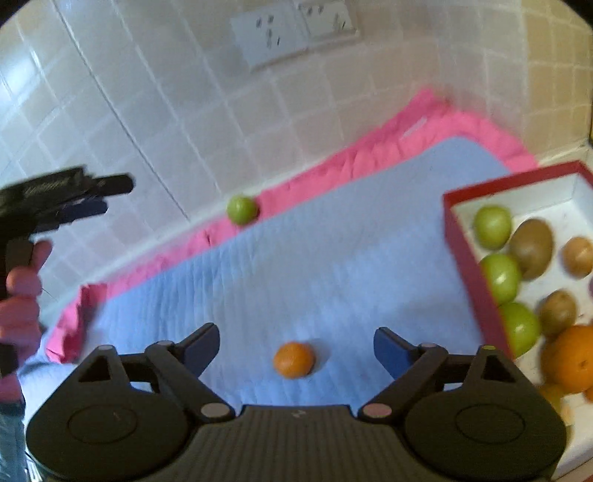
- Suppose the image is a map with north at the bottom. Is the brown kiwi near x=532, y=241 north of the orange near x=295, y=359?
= no
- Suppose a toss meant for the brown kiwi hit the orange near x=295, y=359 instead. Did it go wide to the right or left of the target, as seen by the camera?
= left
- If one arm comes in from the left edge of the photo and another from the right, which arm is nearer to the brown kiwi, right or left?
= right
